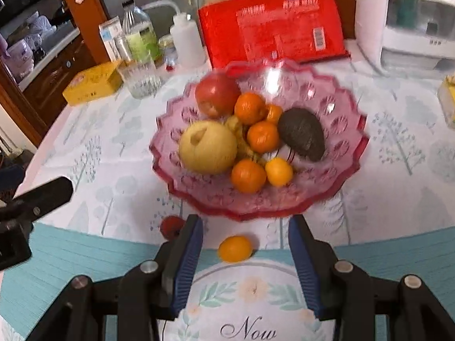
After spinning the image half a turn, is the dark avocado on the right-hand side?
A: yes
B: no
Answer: B
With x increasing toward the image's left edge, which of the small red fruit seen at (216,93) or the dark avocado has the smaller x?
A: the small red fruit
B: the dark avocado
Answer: B
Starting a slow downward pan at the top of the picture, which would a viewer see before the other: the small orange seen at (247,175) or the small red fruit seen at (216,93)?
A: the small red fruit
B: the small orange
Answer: A
